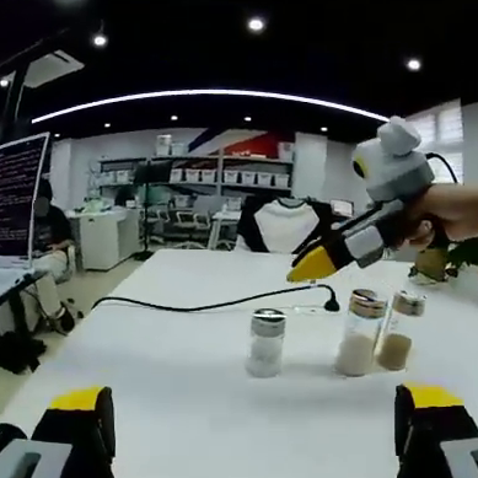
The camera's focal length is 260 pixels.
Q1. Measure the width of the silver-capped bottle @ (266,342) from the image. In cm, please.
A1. Just about 4.0 centimetres.

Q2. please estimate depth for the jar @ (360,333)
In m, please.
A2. Estimated at 0.331 metres.

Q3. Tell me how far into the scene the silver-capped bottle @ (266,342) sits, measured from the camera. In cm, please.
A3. It's 32.4 centimetres away.

